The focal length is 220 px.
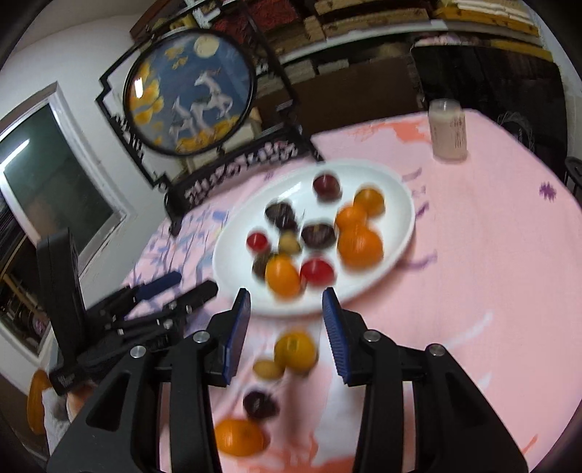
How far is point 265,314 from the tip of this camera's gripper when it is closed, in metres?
0.110

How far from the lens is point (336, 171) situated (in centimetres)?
33.5

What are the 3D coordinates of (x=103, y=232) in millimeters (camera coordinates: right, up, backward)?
(-1135, 29, -1034)

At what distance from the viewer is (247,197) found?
0.457 metres

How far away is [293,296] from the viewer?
0.691 feet

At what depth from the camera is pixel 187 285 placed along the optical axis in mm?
319

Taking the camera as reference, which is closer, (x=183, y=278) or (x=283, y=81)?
(x=183, y=278)

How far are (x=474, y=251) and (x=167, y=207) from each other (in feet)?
1.908

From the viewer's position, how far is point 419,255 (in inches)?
7.80

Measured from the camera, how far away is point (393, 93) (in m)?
0.809

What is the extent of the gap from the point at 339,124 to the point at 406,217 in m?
0.996

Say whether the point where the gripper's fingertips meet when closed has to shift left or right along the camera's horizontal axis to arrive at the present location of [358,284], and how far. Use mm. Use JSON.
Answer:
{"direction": "right", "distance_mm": 56}

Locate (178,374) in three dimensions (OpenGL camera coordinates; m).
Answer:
(-0.035, -0.044, -0.056)

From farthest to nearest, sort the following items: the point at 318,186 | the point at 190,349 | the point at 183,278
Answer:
1. the point at 183,278
2. the point at 318,186
3. the point at 190,349

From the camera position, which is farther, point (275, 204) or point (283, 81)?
point (283, 81)

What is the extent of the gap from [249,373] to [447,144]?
400mm

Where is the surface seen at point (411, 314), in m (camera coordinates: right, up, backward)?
(0.105, -0.066, -0.163)

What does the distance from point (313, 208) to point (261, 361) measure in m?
0.222

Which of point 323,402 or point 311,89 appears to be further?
point 311,89

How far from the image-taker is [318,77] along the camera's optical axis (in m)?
0.889

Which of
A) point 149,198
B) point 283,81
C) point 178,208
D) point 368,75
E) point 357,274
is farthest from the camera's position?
point 149,198

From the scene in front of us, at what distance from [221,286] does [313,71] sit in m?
1.147

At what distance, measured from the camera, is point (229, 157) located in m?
0.471

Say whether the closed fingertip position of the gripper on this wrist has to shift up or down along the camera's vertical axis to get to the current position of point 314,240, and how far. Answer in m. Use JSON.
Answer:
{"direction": "up", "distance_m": 0.033}

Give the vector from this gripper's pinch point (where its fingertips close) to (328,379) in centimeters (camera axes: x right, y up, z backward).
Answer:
(3.2, -7.9, -2.5)

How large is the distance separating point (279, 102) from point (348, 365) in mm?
1236

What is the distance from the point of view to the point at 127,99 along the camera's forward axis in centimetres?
33.3
